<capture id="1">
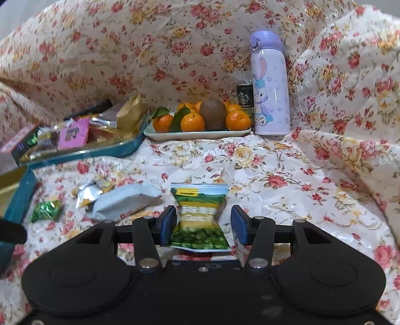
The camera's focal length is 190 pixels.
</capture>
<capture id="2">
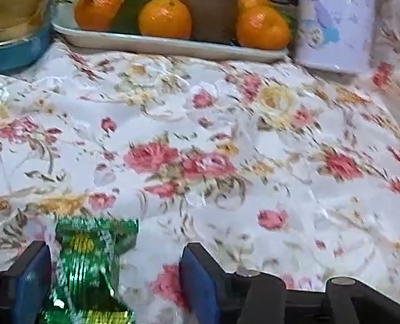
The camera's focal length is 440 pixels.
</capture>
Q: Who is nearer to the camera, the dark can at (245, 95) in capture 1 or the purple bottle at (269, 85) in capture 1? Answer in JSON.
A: {"answer": "purple bottle"}
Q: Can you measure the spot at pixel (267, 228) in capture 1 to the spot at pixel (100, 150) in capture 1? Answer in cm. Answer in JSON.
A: {"answer_cm": 26.7}
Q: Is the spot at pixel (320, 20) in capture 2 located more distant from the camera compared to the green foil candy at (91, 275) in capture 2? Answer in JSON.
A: {"answer": true}
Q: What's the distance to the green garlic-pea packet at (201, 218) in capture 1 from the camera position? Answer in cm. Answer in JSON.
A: {"answer_cm": 13.2}
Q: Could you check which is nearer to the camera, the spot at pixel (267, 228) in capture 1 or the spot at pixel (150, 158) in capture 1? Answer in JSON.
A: {"answer": "spot at pixel (267, 228) in capture 1"}
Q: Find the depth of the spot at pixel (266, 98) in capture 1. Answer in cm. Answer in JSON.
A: {"answer_cm": 28.0}
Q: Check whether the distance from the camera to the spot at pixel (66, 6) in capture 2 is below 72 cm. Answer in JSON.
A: {"answer": true}
